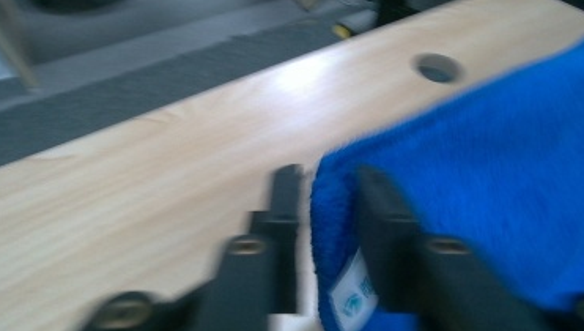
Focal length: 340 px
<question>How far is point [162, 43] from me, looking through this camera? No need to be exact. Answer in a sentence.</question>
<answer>From the lens, point [162, 43] is about 1.36 m away.</answer>
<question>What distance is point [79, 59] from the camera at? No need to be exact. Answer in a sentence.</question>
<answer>From where the picture was taken, point [79, 59] is about 1.28 m away.</answer>
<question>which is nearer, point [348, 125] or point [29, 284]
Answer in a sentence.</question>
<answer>Between point [348, 125] and point [29, 284], the one that comes first in depth is point [29, 284].</answer>
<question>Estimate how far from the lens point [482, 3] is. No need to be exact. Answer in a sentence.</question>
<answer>Relative to the camera, point [482, 3] sits at a depth of 0.43 m.</answer>
